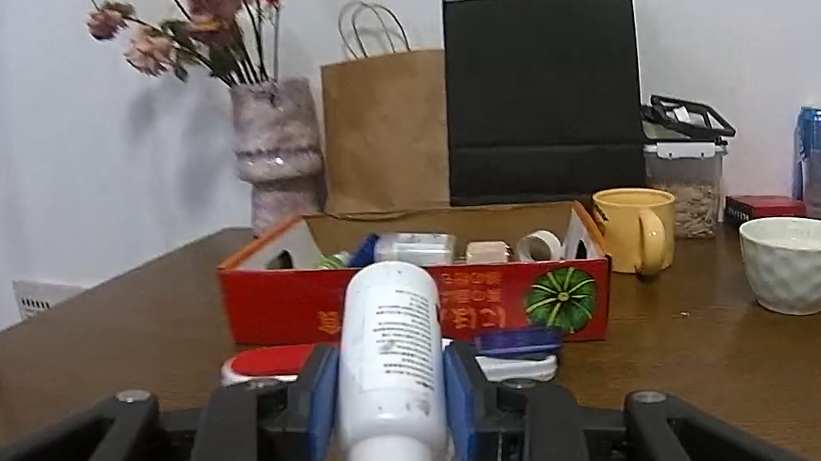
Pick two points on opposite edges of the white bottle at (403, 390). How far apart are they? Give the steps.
True size: about 2.2 cm
Opposite edges: (338, 396), (444, 387)
Size in pixels = sqrt((444 - 338)^2 + (396 - 387)^2) = 106 px
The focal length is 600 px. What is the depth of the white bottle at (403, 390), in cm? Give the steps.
Depth = focal length * true size / size in pixels = 600 * 2.2 / 106 = 12.5 cm
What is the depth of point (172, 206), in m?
1.112
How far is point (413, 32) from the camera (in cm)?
88.0
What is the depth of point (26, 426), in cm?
37.5
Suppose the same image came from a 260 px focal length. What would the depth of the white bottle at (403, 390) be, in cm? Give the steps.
Depth = focal length * true size / size in pixels = 260 * 2.2 / 106 = 5.4 cm
